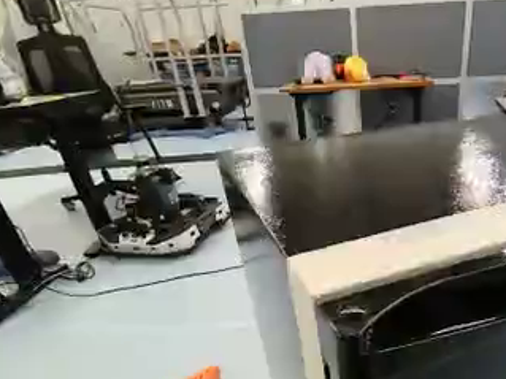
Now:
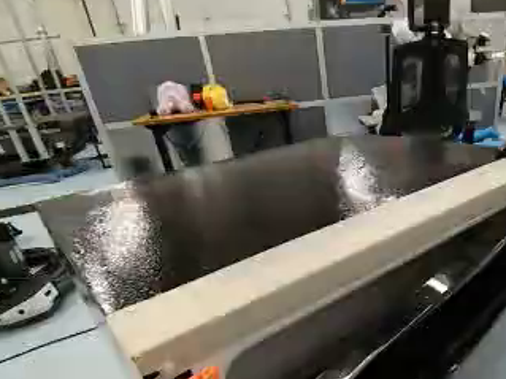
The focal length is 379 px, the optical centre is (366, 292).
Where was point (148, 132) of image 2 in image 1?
[291, 99]
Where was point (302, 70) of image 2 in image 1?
[444, 45]
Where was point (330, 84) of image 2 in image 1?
[471, 62]
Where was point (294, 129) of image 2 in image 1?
[424, 106]
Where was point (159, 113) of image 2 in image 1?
[303, 82]
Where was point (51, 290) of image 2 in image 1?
[195, 232]
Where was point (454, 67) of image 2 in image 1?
out of view
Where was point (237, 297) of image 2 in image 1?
[409, 258]
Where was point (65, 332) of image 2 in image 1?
[202, 268]
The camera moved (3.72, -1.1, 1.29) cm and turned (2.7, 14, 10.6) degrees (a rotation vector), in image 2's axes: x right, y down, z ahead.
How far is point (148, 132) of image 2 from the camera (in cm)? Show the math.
Match in image 1: (291, 99)
Lens distortion: small
Without the rotation = (291, 99) rotated by (-2.7, -14, -10.6) degrees = (155, 131)
Shift in x = 155 - 148 = 7 px, too small to triangulate
Estimated depth ≈ 265.8 cm
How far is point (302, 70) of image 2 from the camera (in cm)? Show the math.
Match in image 1: (444, 45)
Lens distortion: small
Without the rotation = (444, 45) rotated by (-2.7, -14, -10.6) degrees = (307, 70)
Shift in x = 307 - 302 = 5 px, too small to triangulate
Estimated depth ≈ 281.3 cm
